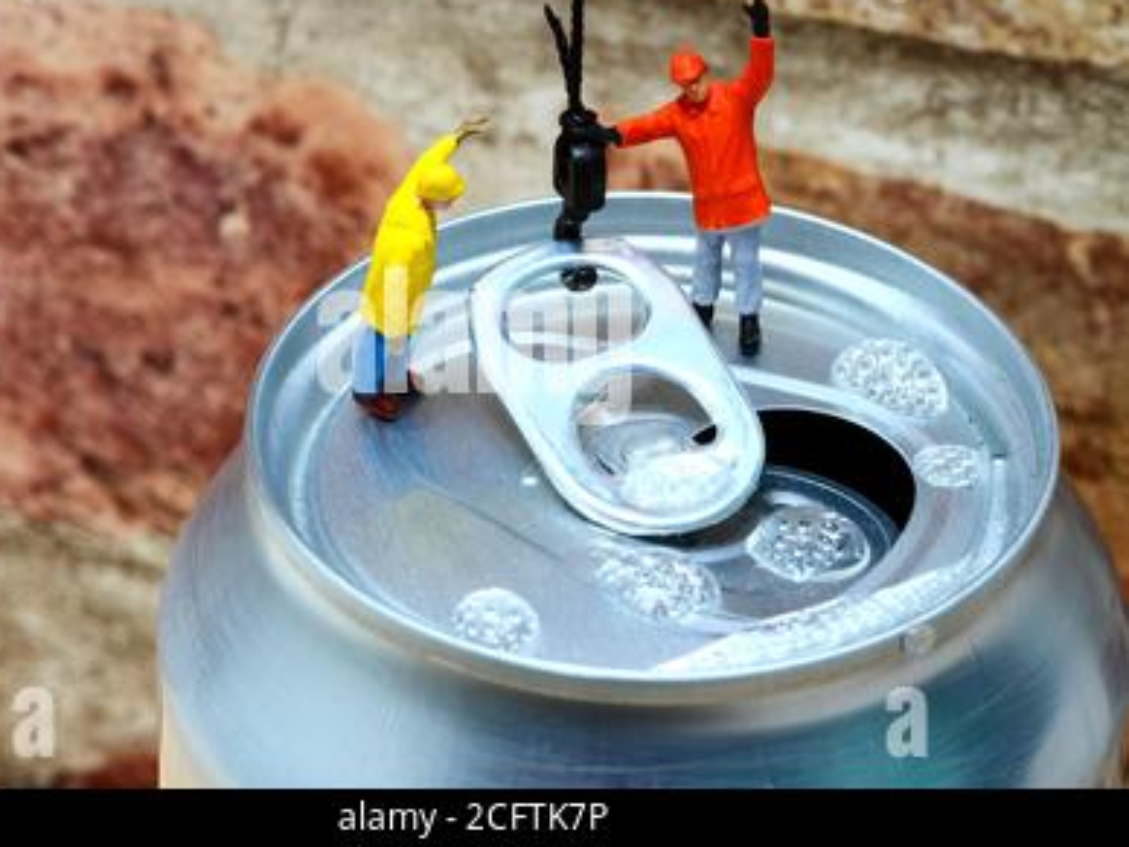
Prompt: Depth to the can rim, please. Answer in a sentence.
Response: I'd estimate 24.2cm.

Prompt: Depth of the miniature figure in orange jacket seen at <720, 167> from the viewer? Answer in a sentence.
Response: It's 26.3cm away.

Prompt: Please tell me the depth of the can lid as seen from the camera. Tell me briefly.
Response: 25.6cm from the camera.

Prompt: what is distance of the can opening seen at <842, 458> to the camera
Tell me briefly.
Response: Somewhere near 27.3cm.

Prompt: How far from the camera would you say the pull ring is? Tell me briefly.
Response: 27.3cm or so.

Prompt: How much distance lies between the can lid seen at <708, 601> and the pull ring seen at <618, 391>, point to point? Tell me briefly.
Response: roughly 2.2cm

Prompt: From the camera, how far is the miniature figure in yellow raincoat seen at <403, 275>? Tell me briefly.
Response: Looks like 26.1cm.

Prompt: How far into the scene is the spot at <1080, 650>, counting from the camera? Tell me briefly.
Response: Looks like 26.0cm.

